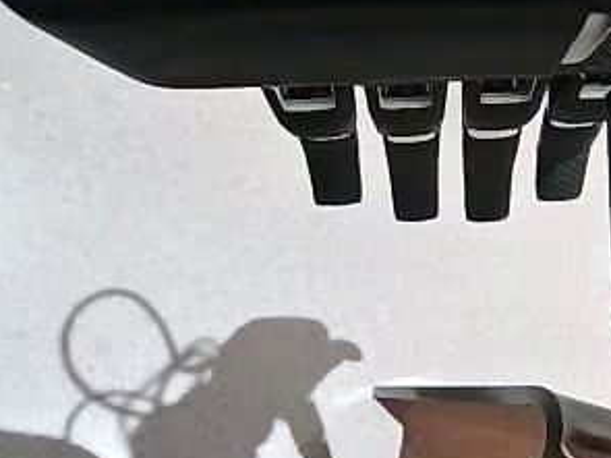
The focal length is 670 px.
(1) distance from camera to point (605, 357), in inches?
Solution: 25.9 in
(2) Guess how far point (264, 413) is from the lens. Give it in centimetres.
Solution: 57.9 cm
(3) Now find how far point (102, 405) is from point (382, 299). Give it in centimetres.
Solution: 25.3 cm
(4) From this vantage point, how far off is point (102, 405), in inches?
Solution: 22.1 in
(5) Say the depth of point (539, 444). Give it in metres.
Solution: 0.265 m
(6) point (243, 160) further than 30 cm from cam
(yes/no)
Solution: yes
